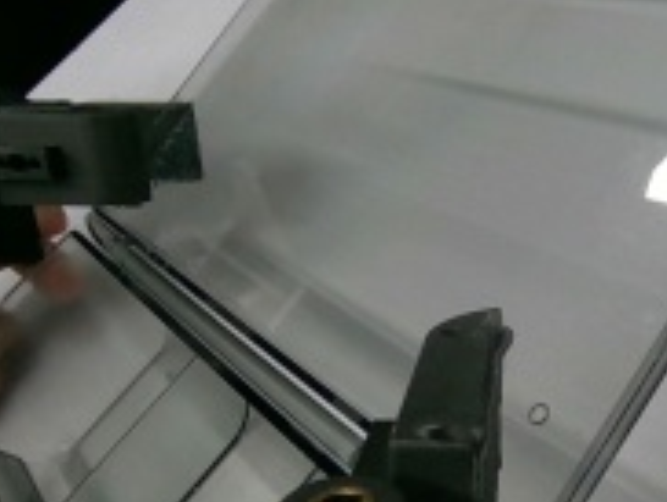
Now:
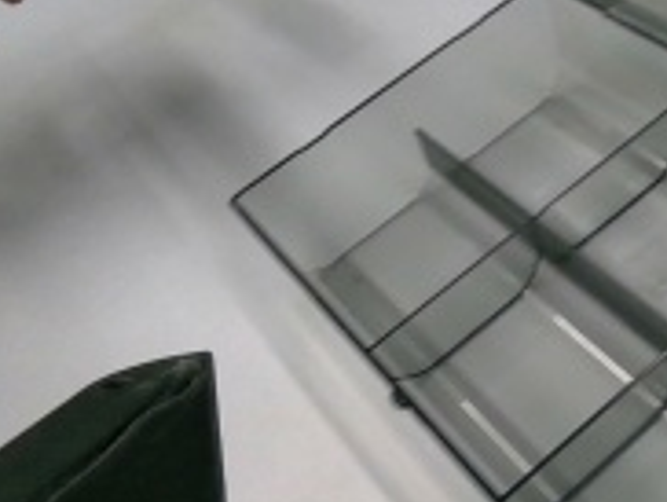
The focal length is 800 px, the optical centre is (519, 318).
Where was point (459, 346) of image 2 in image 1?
out of view
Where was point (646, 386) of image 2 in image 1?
out of view
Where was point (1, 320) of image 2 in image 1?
out of view
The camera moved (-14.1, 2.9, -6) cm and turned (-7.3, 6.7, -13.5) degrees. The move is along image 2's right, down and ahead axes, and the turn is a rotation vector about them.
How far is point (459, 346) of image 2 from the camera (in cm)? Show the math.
In image 1: out of view, so can't triangulate
Depth by eye ≈ 23.7 cm
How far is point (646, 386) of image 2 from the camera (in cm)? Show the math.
In image 1: out of view, so can't triangulate
Depth by eye ≈ 19.9 cm
